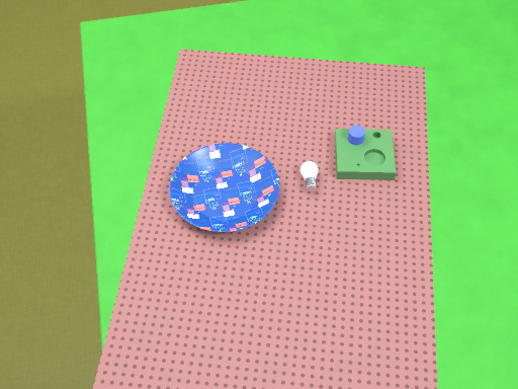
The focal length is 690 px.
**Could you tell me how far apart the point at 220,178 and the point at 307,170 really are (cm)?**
14

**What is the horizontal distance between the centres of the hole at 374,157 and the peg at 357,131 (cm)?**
5

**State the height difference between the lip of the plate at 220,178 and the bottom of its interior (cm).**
2

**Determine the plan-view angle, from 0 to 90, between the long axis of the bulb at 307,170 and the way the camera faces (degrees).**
2

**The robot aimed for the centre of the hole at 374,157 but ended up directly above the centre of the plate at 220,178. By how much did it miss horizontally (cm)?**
24

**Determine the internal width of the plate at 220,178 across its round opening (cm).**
16

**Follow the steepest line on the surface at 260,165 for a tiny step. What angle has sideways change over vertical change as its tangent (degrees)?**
57

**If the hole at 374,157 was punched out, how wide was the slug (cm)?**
3

